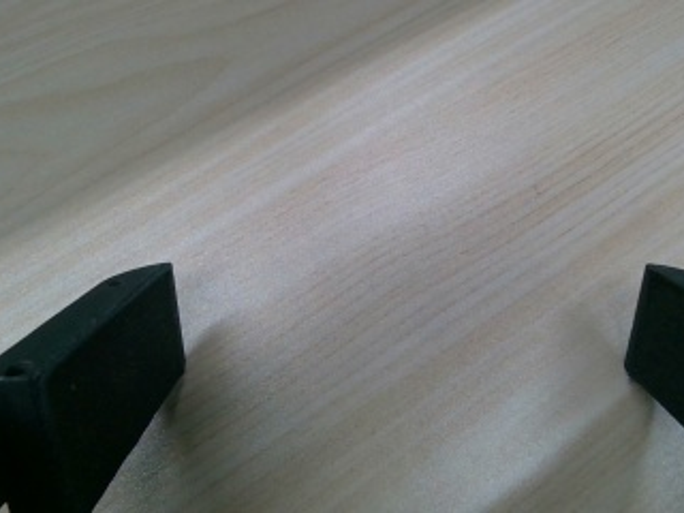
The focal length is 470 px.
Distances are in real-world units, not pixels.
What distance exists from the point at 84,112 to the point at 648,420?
0.709 feet

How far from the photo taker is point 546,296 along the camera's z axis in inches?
5.66

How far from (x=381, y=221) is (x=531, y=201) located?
0.05 metres

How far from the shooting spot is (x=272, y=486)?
0.12 m

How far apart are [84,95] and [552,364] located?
0.636 ft

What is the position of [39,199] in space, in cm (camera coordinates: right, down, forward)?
(-10.3, -1.9, 16.2)

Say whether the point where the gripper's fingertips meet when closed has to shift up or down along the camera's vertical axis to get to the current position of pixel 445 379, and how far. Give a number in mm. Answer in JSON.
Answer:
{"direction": "down", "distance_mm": 28}

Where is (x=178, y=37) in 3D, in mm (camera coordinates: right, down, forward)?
(-69, -92, 198)

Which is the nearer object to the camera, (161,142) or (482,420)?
(482,420)

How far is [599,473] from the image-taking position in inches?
4.77

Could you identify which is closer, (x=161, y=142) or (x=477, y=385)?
(x=477, y=385)

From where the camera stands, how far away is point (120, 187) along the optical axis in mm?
163

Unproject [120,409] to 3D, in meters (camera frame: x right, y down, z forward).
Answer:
(-0.038, 0.026, 0.081)

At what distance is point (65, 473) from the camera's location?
0.221ft

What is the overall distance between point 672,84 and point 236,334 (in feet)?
0.63

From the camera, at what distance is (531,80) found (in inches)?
7.09

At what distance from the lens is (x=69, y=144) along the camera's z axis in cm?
17.2

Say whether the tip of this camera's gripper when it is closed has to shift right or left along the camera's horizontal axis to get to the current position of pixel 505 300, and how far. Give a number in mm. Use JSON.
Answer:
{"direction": "right", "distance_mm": 37}

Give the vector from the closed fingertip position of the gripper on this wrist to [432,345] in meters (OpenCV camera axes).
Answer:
(0.013, 0.019, 0.024)

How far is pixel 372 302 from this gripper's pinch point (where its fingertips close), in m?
0.03

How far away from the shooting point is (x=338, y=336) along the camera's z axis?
5.41 inches

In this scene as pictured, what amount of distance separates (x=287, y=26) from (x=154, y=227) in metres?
0.10

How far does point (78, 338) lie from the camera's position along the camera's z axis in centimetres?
7.1

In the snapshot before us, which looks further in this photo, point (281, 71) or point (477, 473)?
point (281, 71)

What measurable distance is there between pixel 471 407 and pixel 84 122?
0.17m
